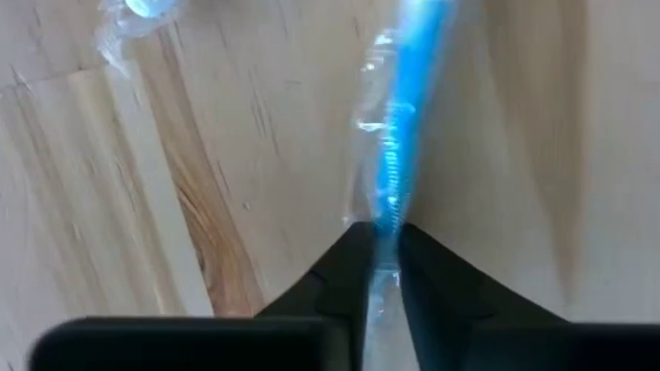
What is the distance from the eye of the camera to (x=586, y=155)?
0.319ft

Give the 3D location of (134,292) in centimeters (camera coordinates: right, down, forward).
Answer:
(-5.4, 2.9, 10.6)

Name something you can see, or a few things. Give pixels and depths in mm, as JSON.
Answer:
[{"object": "blue toothbrush", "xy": [407, 121], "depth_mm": 91}]

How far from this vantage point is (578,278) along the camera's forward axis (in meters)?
0.10

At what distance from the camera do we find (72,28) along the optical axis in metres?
0.09

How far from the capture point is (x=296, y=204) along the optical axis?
0.10m

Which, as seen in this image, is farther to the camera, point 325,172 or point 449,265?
point 325,172

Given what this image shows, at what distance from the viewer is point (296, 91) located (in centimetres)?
9.4

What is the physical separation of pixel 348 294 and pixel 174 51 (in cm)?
7.3

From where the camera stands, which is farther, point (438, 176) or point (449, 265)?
point (438, 176)

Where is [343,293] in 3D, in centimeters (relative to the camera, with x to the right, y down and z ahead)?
(0.2, 1.9, 6.7)

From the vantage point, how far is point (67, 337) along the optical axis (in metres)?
0.04

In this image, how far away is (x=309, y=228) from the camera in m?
0.10

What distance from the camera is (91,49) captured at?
9.5 cm

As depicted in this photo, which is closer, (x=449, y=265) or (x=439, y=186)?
(x=449, y=265)

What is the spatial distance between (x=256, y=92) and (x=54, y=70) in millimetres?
50

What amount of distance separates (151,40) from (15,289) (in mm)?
78

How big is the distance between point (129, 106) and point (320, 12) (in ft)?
0.18
